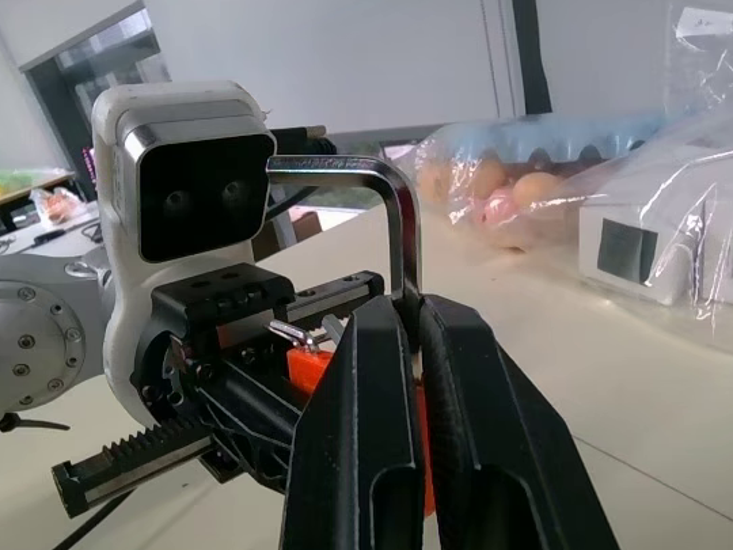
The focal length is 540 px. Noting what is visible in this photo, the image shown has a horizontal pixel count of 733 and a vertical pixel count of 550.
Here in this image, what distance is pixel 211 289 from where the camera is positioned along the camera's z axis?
158 mm

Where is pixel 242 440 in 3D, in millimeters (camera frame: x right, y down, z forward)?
(-31, 41, 133)

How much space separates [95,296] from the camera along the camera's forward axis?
21.3 centimetres

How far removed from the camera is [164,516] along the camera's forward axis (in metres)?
0.311

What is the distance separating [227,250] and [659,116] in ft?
1.497

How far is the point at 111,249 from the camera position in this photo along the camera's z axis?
16.0 cm

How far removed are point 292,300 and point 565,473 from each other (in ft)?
0.374

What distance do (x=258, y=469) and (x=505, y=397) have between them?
0.079 meters

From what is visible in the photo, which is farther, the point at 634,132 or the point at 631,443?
the point at 634,132

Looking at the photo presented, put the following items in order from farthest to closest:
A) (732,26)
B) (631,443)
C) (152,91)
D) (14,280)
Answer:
(732,26) → (631,443) → (14,280) → (152,91)

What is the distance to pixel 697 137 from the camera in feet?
1.349

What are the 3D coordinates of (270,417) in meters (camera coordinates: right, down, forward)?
(-0.022, 0.033, 0.124)

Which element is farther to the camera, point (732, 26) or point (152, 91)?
point (732, 26)

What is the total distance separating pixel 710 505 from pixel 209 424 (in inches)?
8.59

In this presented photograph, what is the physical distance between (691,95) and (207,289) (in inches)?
17.91

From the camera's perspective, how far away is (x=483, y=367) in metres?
0.072

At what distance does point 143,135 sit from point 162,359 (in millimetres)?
68

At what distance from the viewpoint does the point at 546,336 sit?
0.379 m

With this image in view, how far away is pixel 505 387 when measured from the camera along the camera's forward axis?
2.74 inches

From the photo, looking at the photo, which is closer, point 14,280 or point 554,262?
point 14,280

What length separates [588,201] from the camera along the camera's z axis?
0.411 meters

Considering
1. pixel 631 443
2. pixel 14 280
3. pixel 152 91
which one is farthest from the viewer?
pixel 631 443

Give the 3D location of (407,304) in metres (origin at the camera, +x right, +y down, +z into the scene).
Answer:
(0.008, 0.005, 0.098)
